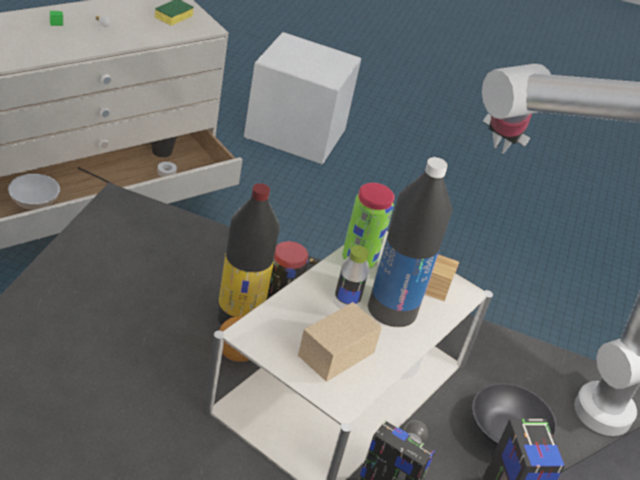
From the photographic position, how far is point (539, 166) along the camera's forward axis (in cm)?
366.7

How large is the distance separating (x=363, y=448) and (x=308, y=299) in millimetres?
274

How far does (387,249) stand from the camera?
1.565 meters

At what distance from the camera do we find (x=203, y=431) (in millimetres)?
1641

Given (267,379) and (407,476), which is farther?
(267,379)

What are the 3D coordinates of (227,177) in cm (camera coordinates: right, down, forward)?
(-28.7, -19.4, 300.6)

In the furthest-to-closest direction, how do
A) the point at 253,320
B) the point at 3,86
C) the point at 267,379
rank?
1. the point at 3,86
2. the point at 267,379
3. the point at 253,320

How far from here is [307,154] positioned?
11.222ft

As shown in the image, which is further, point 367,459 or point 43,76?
point 43,76

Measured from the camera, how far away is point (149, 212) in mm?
2057

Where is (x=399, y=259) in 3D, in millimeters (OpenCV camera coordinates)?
(127, 31, 1549)

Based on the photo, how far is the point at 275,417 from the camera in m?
1.684

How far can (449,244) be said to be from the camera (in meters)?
3.204

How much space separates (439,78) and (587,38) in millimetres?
988

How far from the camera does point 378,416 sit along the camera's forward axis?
1726 mm

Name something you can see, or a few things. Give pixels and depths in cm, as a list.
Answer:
- bottle (248, 256): 171.1 cm
- bowl (507, 406): 179.4 cm

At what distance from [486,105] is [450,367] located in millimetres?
507

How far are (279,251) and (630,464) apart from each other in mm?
744
